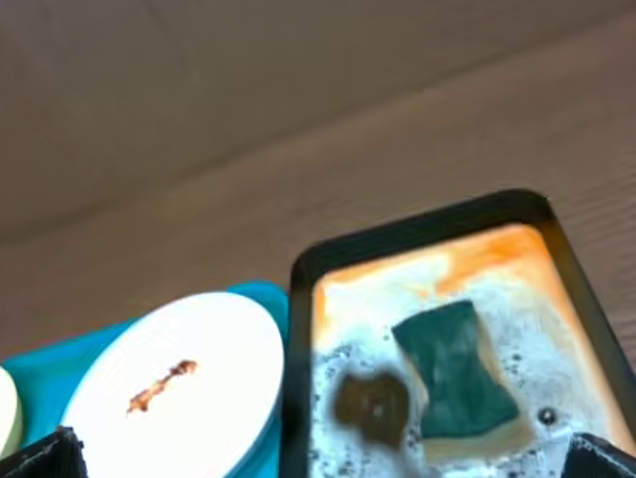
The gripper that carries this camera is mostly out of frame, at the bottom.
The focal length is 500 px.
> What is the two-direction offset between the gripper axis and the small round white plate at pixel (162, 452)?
Left 0.114 metres and down 0.191 metres
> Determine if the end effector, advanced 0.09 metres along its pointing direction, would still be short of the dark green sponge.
Yep
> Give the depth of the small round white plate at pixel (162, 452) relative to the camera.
0.355 metres
